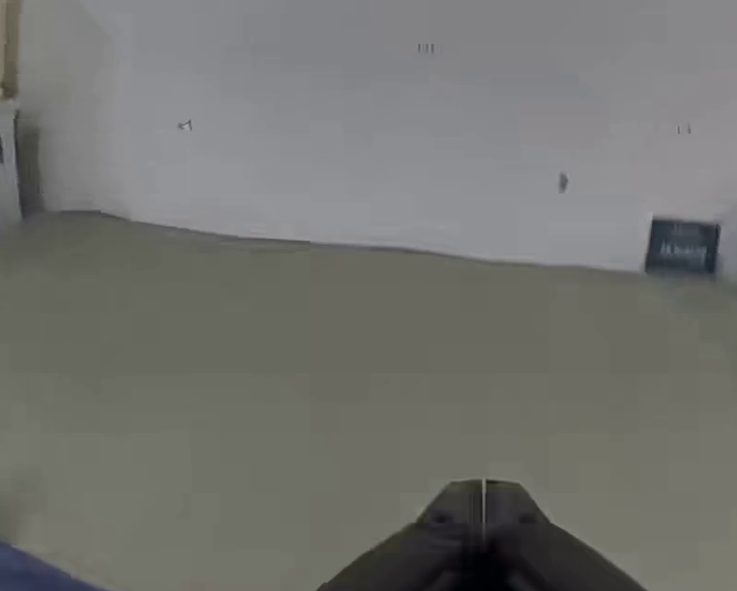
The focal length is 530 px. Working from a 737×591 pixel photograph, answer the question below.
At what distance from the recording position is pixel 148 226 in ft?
4.571

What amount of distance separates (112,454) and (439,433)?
0.349 metres

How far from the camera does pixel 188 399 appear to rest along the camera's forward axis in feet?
2.009

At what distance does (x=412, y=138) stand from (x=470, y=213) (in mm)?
221

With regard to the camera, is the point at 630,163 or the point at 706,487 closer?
the point at 706,487

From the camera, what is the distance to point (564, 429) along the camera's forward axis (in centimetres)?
55.5

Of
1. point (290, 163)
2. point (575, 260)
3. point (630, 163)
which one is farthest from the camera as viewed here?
point (290, 163)

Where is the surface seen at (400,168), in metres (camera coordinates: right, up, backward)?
(0.070, 0.296, -1.223)

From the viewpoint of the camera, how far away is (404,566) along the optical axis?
0.274ft

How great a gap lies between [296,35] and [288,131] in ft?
0.774

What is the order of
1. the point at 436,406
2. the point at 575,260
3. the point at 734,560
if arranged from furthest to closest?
1. the point at 575,260
2. the point at 436,406
3. the point at 734,560

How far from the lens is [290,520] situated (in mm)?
444

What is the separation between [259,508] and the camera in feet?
1.499

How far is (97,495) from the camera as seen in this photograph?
17.90 inches

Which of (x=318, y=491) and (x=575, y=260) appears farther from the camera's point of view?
(x=575, y=260)

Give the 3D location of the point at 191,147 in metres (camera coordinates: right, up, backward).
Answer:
(-0.488, 0.381, -1.358)

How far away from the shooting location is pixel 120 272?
1.014 m

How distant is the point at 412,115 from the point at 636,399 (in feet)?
2.728

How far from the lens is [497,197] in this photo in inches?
46.59

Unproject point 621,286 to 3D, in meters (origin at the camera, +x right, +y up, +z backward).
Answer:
(0.511, 0.013, -0.994)

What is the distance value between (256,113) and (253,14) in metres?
0.250

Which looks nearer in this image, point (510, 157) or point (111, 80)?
point (510, 157)

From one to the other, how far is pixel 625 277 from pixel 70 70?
1656 millimetres
